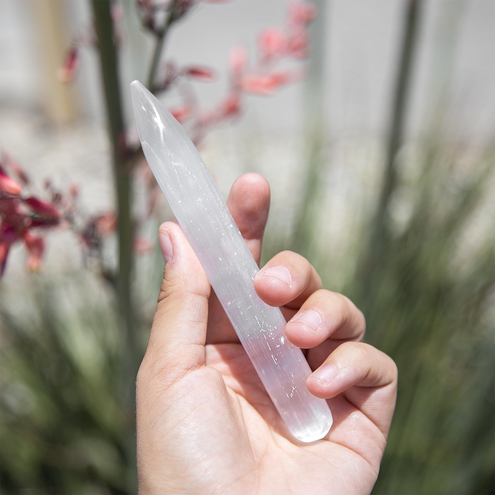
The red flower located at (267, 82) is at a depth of 0.36 m.
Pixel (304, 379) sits 0.29 m from the camera.
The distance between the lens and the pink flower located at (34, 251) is 0.30 m.
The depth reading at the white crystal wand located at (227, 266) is 0.28 m.
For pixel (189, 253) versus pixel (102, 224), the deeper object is pixel (102, 224).
